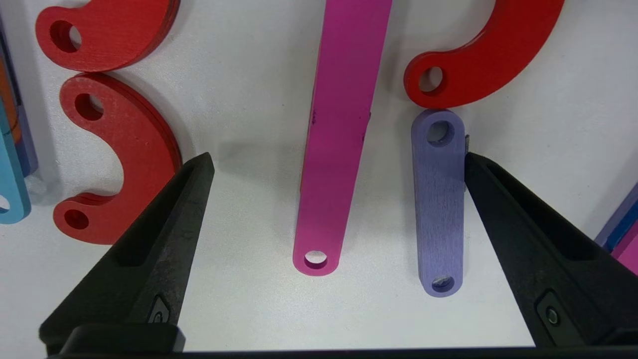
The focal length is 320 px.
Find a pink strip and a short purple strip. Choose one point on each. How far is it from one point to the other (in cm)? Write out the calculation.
Pink strip: at (339, 125), depth ≈ 11.3 cm
Short purple strip: at (438, 204), depth ≈ 12.9 cm
Gap in the image plane ≈ 5.0 cm
Depth gap = 12.9 − 11.3 = 1.6 cm
Distance = √(gap in the image plane² + depth gap²) = √(5.0² + 1.6²) = 5.2 cm
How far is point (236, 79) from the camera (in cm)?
11.6
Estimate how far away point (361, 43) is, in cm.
10.1
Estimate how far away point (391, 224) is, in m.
0.140
